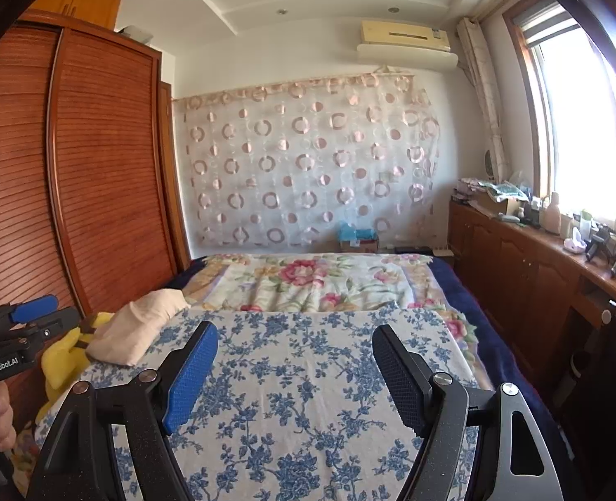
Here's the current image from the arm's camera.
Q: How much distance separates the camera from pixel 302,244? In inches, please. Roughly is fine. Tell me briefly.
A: From where the picture was taken, pixel 302,244 is about 87 inches away.
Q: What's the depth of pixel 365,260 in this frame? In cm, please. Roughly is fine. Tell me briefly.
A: The range from the camera to pixel 365,260 is 144 centimeters.
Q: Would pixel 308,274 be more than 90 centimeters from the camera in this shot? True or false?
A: true
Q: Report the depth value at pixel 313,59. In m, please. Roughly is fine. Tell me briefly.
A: Pixel 313,59 sits 1.71 meters from the camera.
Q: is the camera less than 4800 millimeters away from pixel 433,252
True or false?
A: true
